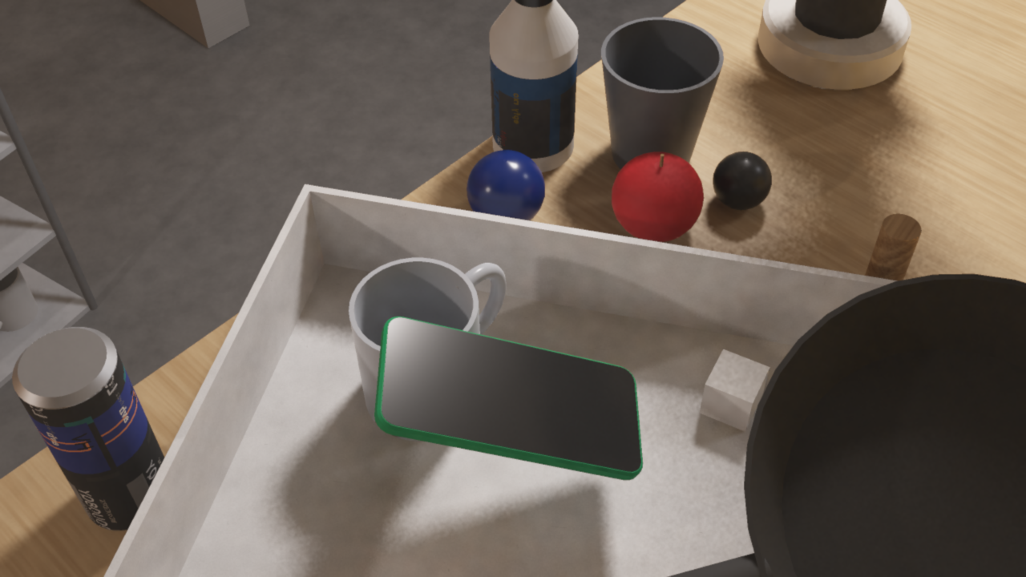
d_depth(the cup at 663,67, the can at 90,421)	27 cm.
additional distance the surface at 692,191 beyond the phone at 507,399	16 cm.
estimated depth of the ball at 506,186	79 cm.
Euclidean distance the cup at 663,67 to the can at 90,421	49 cm.
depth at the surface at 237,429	70 cm.
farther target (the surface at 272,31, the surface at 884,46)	The surface at 272,31.
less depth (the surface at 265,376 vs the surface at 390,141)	The surface at 265,376.
